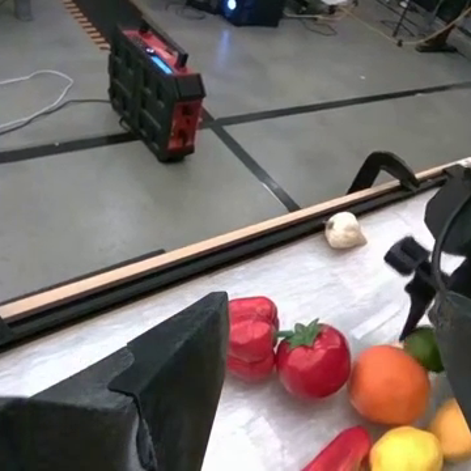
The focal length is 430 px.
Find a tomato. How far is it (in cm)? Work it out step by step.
Location: (310, 363)
Opposite edges: (313, 321), (313, 398)
Size in pixels = 398 - 321 = 77 px
Actual size ~ 6.9 cm
Distance from the camera = focal length * actual size / size in pixels = 430 * 6.9 / 77 = 38.5 cm
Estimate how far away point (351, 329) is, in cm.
49.4
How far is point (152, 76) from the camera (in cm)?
180.7
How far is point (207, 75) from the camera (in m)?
2.770
